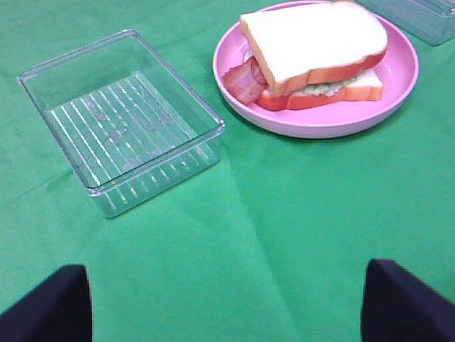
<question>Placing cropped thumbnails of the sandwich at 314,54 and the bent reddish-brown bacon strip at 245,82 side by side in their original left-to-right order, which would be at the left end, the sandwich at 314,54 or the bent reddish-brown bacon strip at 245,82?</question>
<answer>the bent reddish-brown bacon strip</answer>
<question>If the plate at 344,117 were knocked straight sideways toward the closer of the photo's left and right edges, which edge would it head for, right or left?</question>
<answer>right</answer>
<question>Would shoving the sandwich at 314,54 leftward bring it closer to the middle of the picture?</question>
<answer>yes</answer>
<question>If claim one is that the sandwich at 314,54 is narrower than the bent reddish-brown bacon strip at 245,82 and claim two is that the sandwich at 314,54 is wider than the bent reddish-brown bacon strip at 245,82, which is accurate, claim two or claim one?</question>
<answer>claim two</answer>
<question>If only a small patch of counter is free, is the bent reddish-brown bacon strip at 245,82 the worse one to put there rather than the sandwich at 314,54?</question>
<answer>no</answer>
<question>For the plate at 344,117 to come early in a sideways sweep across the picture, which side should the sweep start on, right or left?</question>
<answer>right</answer>
